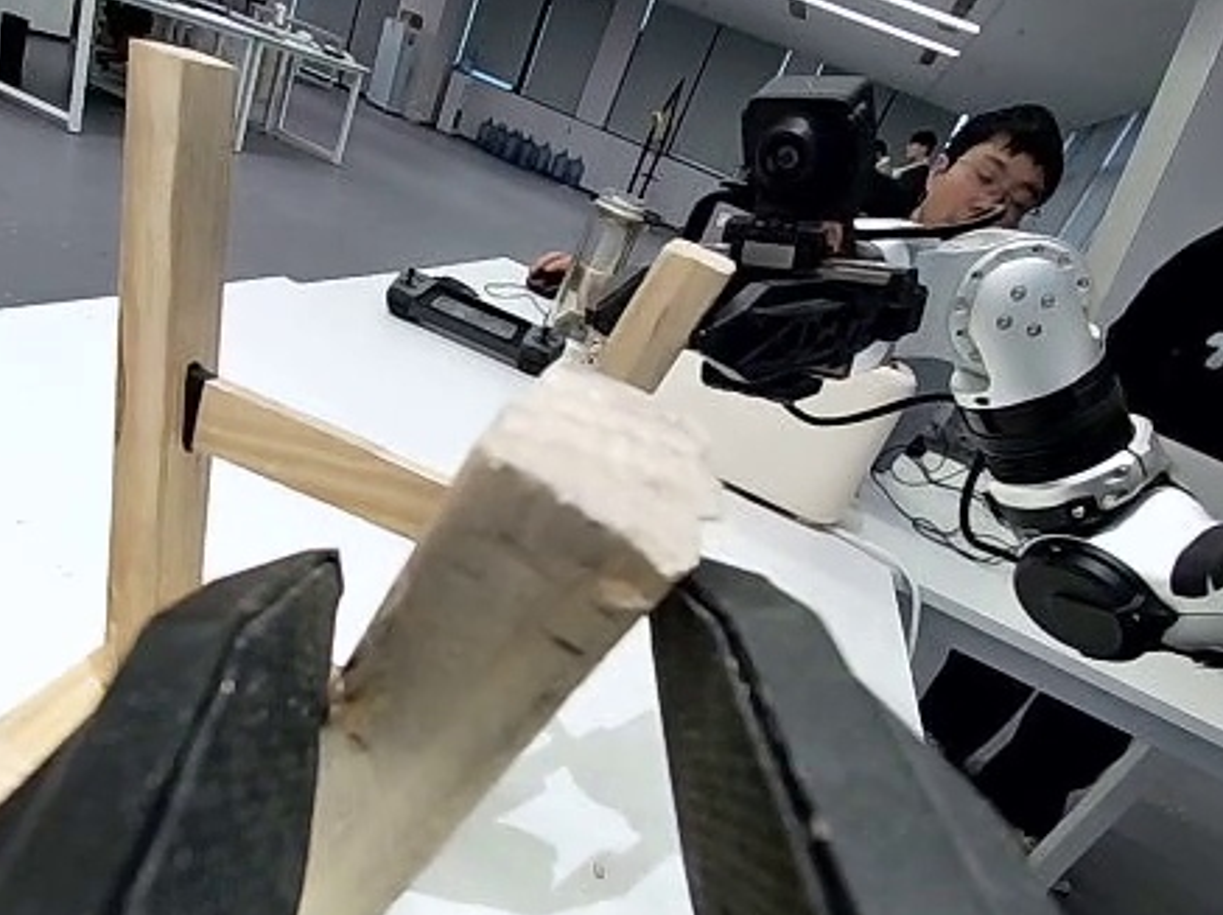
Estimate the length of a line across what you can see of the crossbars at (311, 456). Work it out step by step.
True size ≈ 1.9 cm
Endpoints: (298, 492), (325, 424)
Apparent size = sqrt((325 - 298)^2 + (492 - 424)^2) = 73 px
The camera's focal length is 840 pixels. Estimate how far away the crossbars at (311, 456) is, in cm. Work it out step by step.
Distance from the camera = focal length * true size / apparent size = 840 * 1.9 / 73 = 21.9 cm
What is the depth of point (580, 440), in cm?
9.1
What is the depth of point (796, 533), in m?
0.844
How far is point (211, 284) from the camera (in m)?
0.202
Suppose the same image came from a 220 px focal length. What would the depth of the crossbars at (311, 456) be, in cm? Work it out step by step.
Distance from the camera = focal length * true size / apparent size = 220 * 1.9 / 73 = 5.7 cm
